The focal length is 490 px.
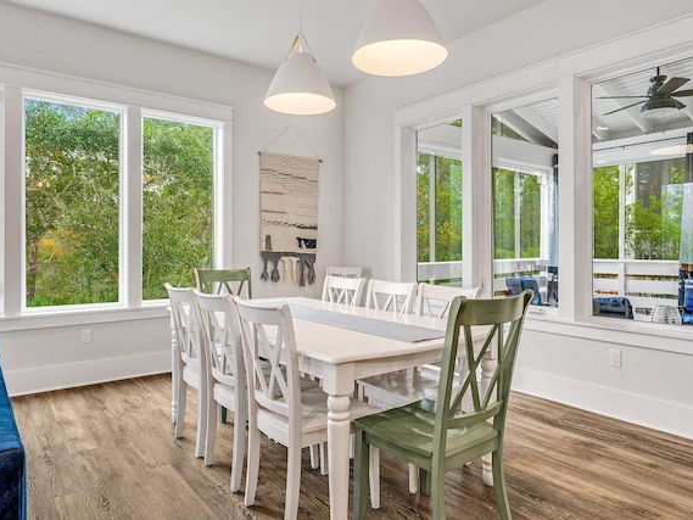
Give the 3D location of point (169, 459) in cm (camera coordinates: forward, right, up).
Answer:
(258, -92, -104)

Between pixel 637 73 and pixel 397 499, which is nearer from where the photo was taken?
pixel 397 499

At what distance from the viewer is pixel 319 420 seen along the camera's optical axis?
1.96 m

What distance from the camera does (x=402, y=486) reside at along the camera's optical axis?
2287 mm

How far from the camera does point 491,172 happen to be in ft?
13.8

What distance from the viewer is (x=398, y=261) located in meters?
4.87

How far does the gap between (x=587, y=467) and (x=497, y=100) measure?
2.77m

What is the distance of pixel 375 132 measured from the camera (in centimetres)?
512

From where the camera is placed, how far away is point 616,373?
3.22 m

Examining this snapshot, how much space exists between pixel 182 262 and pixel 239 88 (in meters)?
1.78

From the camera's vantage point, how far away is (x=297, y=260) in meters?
5.24

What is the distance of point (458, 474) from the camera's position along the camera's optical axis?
243cm

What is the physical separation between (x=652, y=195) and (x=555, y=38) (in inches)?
51.1

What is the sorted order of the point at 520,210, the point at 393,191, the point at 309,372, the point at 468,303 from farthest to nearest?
1. the point at 393,191
2. the point at 520,210
3. the point at 309,372
4. the point at 468,303

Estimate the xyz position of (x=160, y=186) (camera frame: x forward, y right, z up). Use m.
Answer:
(4.45, -1.68, 0.66)

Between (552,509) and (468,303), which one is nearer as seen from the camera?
(468,303)

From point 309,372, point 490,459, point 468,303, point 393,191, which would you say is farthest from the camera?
point 393,191

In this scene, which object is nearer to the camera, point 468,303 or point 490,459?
point 468,303

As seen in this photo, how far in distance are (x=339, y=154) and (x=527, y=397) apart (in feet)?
10.6

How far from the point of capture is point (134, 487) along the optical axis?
2292 millimetres

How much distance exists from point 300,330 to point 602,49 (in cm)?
272

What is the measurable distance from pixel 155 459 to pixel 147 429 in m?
0.48

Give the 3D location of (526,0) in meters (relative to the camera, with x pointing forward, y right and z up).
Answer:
(3.55, 1.30, 1.87)
